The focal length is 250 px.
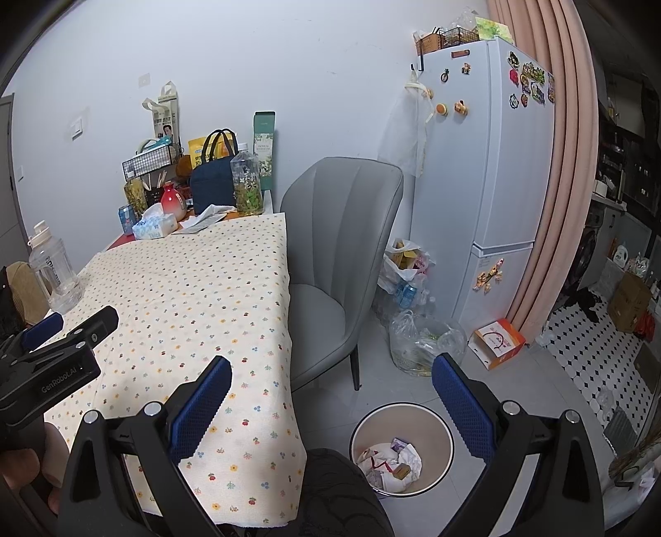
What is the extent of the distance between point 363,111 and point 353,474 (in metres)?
1.304

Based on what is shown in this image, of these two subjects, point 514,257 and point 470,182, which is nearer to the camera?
point 470,182

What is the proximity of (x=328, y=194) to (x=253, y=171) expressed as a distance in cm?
25.8

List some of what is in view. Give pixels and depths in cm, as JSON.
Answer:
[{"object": "white fridge", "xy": [495, 165], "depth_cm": 68.1}, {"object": "grey padded chair", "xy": [339, 231], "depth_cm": 80.5}, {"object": "round beige bin", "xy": [448, 433], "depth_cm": 47.3}]

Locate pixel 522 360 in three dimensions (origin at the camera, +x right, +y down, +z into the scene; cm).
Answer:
(106.6, 42.8, 106.0)

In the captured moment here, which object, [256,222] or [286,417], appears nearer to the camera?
[286,417]

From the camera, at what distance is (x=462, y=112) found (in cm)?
71.0

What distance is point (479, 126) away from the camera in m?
0.681

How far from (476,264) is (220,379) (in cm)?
104.5

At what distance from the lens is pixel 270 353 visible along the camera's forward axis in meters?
0.311

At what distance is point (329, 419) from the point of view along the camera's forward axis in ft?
3.055

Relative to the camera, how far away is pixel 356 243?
0.727m

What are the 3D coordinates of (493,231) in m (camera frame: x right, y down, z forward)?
(0.635, -0.204, 0.830)

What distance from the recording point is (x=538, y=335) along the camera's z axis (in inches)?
45.61

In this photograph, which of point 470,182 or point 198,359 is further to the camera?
point 470,182

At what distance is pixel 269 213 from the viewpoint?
0.774m

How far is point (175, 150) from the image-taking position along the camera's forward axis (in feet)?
2.775

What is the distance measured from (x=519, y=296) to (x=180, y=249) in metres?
1.531
